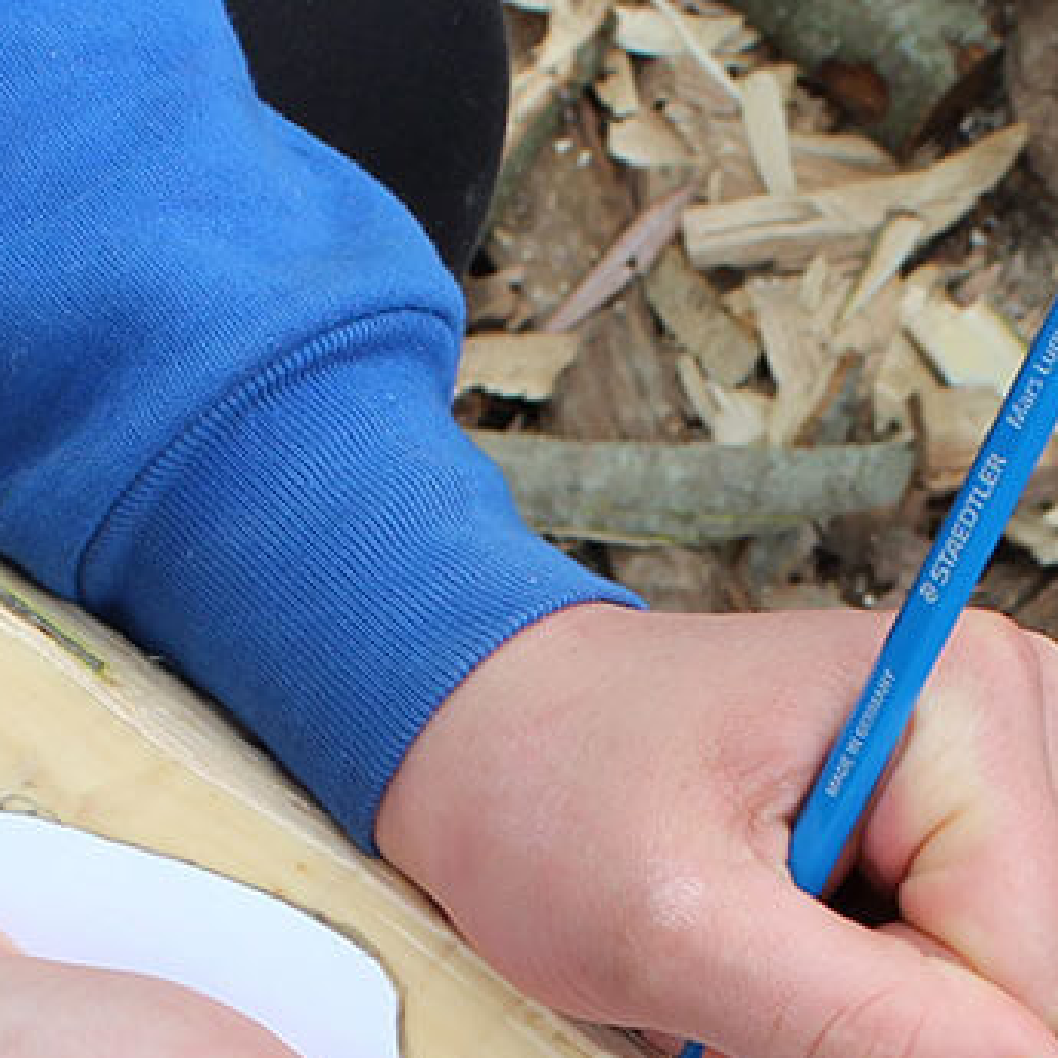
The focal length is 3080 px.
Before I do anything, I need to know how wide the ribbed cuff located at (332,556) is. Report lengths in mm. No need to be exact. roughly 77 mm
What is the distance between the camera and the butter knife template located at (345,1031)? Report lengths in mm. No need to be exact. roughly 457 mm
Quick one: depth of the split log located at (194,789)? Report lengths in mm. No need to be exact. roughly 465 mm
